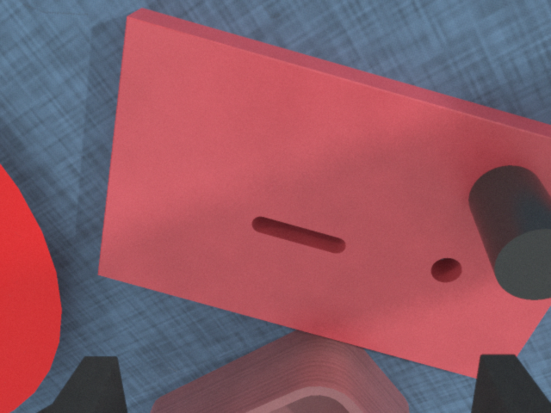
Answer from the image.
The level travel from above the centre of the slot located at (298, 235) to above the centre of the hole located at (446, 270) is 2.5 in.
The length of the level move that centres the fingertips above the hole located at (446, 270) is 2.5 in.
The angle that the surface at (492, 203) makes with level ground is 90 deg.
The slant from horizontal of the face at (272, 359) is 90 deg.
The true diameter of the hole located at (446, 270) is 0.5 in.
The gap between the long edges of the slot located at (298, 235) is 0.3 in.
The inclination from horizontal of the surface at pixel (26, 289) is 14 deg.
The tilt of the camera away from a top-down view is 30 deg.
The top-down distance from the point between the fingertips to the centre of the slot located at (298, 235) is 0.8 in.
